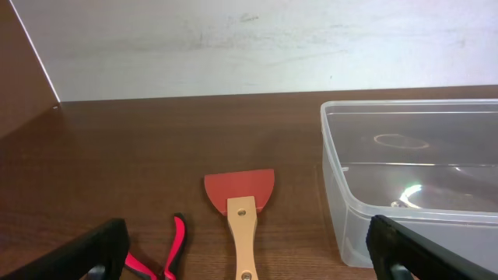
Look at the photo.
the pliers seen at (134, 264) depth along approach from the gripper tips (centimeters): 10.1
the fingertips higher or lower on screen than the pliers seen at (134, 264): higher
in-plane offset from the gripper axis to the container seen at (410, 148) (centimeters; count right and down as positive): (22.0, 8.9)
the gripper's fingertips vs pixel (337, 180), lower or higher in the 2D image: lower
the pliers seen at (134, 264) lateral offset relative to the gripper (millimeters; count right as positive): -116
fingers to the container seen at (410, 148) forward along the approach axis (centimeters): 23.2
